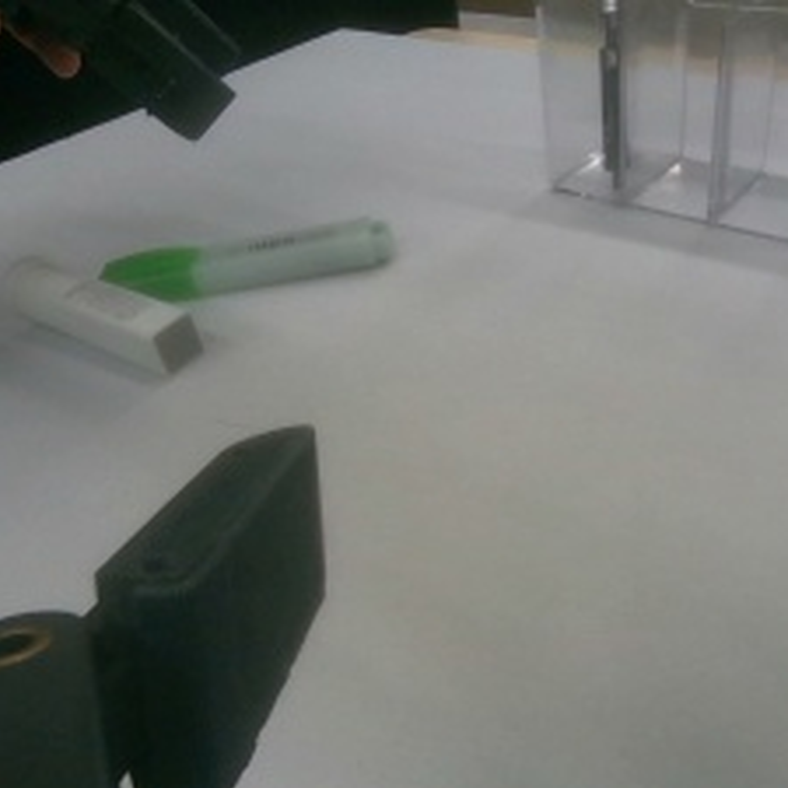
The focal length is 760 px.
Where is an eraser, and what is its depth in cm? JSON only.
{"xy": [120, 323], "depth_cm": 27.1}
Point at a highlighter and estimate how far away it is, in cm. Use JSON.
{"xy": [348, 246], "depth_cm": 31.6}
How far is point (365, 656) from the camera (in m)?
0.183
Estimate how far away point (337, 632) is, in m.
0.189
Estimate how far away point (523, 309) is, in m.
0.290
